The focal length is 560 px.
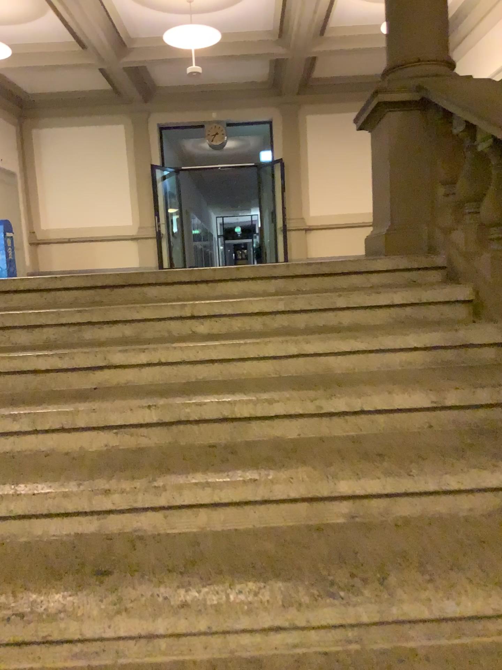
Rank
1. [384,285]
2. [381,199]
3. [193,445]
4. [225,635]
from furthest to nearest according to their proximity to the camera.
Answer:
[381,199], [384,285], [193,445], [225,635]

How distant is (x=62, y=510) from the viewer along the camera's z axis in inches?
63.3

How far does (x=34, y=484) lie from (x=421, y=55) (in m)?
2.99

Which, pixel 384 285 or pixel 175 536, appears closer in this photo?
pixel 175 536

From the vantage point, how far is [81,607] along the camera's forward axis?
128cm

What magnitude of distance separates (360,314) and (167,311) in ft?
2.90

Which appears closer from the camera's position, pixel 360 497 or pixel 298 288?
pixel 360 497

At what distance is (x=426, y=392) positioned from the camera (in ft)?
6.45

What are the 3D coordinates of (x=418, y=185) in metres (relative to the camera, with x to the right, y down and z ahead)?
(0.95, -0.80, 3.15)

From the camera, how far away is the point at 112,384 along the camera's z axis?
2.13 m

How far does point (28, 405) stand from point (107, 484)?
61 centimetres

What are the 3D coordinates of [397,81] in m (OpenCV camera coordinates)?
(0.80, -1.34, 3.02)

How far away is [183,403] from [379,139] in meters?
2.08

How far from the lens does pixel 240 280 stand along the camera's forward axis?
112 inches

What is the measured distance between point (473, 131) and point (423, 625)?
229 cm

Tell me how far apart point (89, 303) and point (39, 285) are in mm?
406

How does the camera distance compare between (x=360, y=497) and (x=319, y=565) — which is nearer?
(x=319, y=565)

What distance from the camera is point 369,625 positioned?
1.28 m

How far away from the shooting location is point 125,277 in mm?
2928

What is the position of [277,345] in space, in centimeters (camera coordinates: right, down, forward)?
(11, 7, 233)

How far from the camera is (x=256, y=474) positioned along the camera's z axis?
164cm

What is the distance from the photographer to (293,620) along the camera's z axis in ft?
4.13

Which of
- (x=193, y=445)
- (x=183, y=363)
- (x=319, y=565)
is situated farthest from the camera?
(x=183, y=363)
